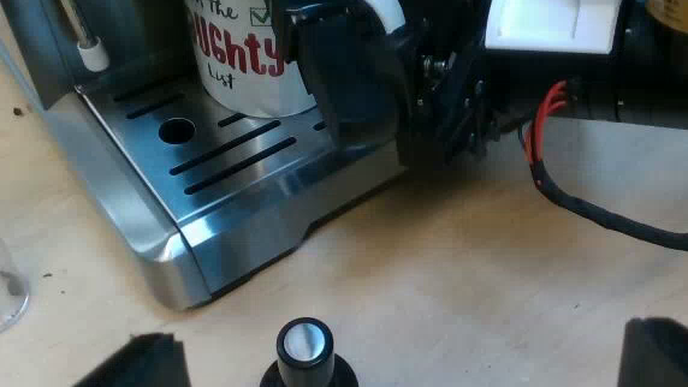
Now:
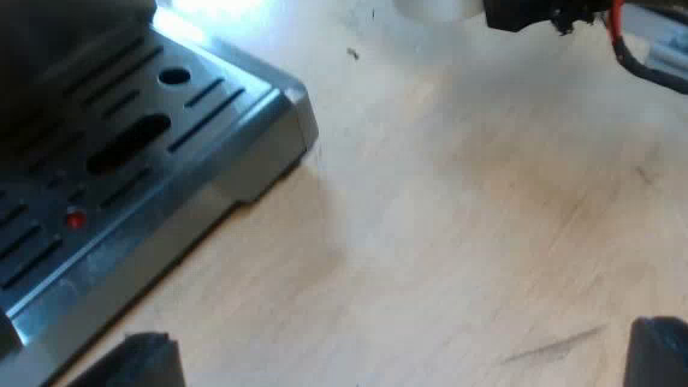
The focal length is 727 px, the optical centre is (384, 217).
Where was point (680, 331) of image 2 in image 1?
on the gripper
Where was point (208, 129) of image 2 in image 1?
hidden
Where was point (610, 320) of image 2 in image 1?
out of view
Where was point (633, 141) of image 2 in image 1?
out of view
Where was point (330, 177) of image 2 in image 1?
hidden
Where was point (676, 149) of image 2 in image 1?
out of view
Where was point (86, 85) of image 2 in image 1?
out of view
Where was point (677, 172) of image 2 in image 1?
out of view
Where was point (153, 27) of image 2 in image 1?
out of view
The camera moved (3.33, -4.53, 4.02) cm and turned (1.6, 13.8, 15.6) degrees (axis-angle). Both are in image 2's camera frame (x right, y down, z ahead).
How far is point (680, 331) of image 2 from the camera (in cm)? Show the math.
Same point in image 1: it moves with the camera, so can't triangulate
Estimated depth ≈ 10.9 cm
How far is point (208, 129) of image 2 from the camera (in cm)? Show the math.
Same point in image 1: hidden, so can't triangulate
Estimated depth ≈ 41.1 cm
